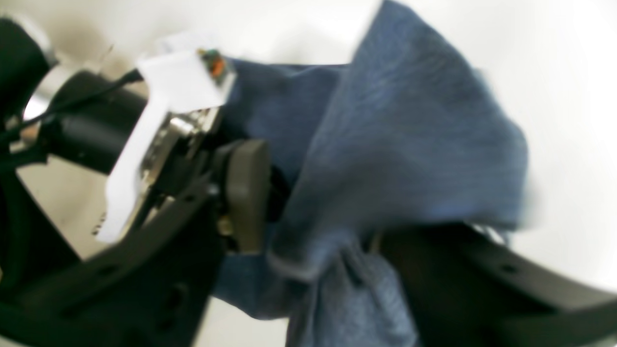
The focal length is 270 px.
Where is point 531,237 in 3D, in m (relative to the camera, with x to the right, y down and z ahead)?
(0.166, 0.048, 0.199)

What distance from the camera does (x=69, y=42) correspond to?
1.000 feet

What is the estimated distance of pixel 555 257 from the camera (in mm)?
194

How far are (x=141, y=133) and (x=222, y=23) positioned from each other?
193mm

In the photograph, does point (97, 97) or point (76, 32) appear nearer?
point (97, 97)

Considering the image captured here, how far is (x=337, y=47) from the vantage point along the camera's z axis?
24.9 centimetres

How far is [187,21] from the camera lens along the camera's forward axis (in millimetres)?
281

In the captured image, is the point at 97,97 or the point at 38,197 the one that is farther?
the point at 38,197

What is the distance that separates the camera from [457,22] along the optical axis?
0.233m

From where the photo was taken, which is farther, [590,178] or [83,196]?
[83,196]

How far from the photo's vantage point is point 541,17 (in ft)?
0.725

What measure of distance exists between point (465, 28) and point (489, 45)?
0.97 inches

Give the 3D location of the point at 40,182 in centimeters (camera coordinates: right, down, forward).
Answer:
(-30.3, 1.0, 29.6)

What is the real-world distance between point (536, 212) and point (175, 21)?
1.235ft

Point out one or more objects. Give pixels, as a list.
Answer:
- t-shirt (409, 144)

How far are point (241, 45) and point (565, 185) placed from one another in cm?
30.0

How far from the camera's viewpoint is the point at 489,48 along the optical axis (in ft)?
0.745

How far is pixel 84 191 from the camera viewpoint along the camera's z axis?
28.5cm
